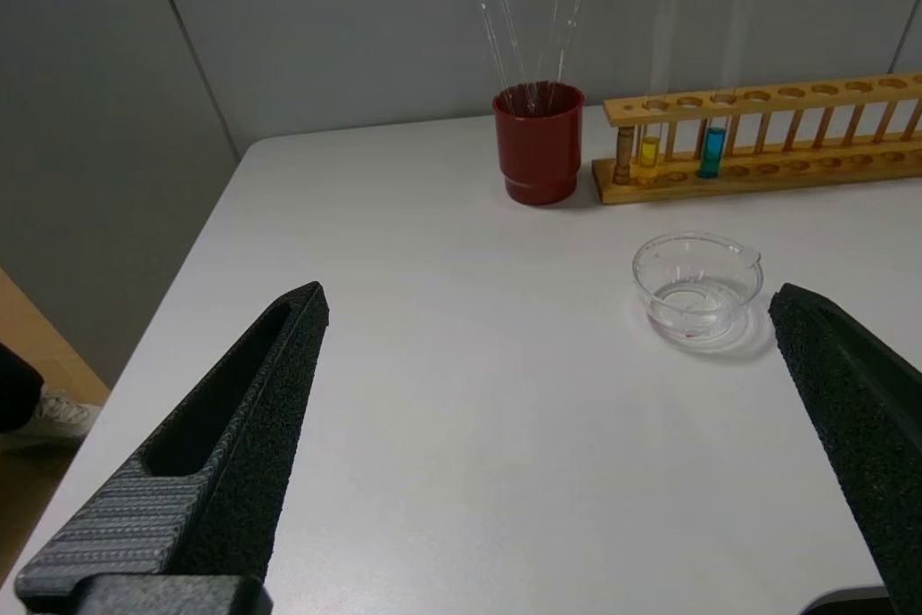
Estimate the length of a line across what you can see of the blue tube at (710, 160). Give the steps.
Physical span ~ 4.7 cm
Edge pixels: (707, 179), (718, 127)
Span in the image = sqrt((718 - 707)**2 + (179 - 127)**2) = 53 px
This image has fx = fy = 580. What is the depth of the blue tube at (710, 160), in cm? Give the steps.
Depth = focal length * physical span / span in the image = 580 * 4.7 / 53 = 51.4 cm
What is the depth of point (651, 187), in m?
0.526
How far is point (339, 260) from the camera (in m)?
0.499
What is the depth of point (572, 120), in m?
0.483
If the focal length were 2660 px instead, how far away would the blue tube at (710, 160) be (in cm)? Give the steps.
Depth = focal length * physical span / span in the image = 2660 * 4.7 / 53 = 235.9 cm
